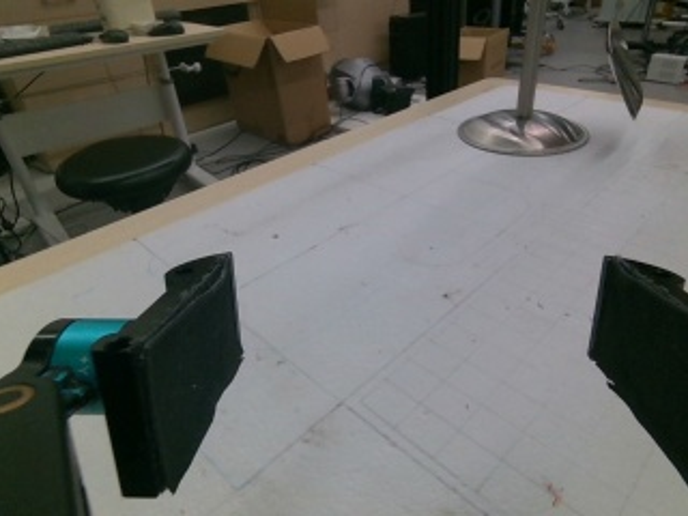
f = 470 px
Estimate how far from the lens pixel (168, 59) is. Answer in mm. 2384mm
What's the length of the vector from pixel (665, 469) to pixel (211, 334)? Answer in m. 0.212m
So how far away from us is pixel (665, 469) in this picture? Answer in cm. 19.5cm
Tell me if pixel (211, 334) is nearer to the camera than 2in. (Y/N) N
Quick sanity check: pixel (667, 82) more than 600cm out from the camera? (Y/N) N
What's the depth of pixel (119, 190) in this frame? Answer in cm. 107.9cm
